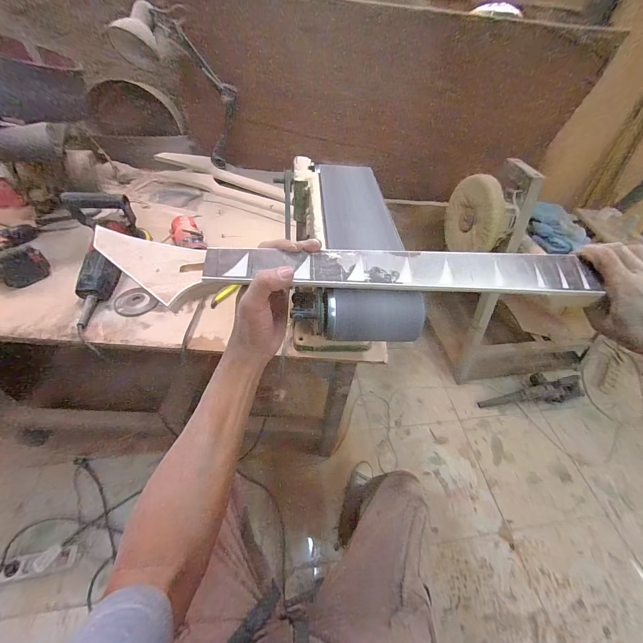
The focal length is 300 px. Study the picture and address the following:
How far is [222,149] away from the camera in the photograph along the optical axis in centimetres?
102.9

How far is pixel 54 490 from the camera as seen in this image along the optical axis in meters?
0.982

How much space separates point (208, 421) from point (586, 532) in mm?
1399

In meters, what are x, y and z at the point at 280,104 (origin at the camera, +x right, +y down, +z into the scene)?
(-0.139, -0.737, 1.009)

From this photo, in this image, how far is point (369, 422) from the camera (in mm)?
1228

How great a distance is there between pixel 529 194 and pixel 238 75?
0.993 m

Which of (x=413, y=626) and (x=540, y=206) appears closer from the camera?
(x=413, y=626)

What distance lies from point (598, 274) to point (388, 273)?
254 millimetres

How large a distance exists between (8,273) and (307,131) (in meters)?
0.971

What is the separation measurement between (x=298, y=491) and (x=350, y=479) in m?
0.192

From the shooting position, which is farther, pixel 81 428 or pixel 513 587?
pixel 81 428

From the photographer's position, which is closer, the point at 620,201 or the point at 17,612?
the point at 17,612

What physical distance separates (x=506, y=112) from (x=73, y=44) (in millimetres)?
1477

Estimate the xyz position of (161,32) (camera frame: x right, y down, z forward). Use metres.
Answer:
(-0.430, -0.780, 0.802)

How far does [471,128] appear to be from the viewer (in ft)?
3.585

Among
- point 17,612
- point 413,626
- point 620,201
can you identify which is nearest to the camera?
point 413,626

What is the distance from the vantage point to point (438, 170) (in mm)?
1211

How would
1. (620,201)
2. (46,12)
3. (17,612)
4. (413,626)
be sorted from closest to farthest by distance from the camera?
(413,626) → (17,612) → (46,12) → (620,201)

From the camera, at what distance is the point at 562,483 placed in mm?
1121

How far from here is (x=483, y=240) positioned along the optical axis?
0.905 metres

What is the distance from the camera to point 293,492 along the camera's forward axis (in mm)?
1058

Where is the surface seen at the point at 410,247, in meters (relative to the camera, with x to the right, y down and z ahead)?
(0.423, -0.353, 1.418)

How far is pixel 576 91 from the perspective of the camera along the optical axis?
0.916 m
